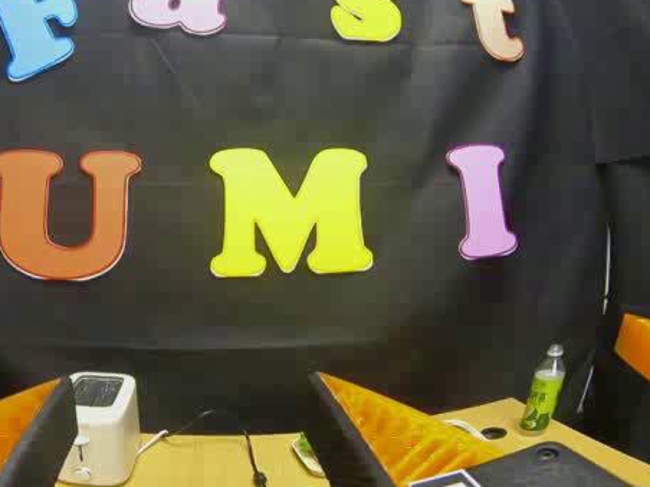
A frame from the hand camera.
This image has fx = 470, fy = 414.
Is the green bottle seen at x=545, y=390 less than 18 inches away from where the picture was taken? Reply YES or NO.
NO
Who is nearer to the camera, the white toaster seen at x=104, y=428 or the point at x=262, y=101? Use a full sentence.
In this photo, of the white toaster seen at x=104, y=428 and the point at x=262, y=101, the one closer to the camera is the white toaster seen at x=104, y=428.
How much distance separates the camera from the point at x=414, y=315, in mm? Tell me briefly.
The depth of the point at x=414, y=315 is 1038 millimetres.
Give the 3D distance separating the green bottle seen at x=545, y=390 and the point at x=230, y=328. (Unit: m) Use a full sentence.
A straight line from the green bottle seen at x=545, y=390 to the point at x=230, y=328 would be 0.658 metres long.
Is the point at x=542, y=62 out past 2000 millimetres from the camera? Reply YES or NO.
NO
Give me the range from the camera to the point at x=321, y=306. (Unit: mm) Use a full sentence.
The camera is separated from the point at x=321, y=306 by 989 millimetres.
